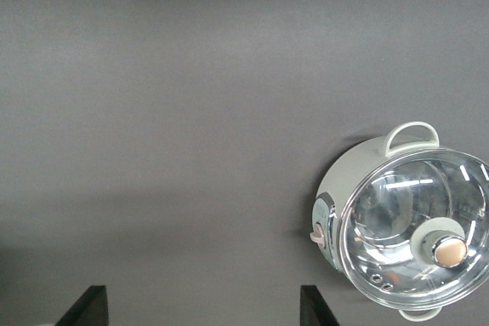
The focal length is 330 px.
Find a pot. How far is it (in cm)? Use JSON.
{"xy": [400, 215], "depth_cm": 52.9}
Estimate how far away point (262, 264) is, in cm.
61.6
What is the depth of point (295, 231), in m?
0.597
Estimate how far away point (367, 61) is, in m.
0.519
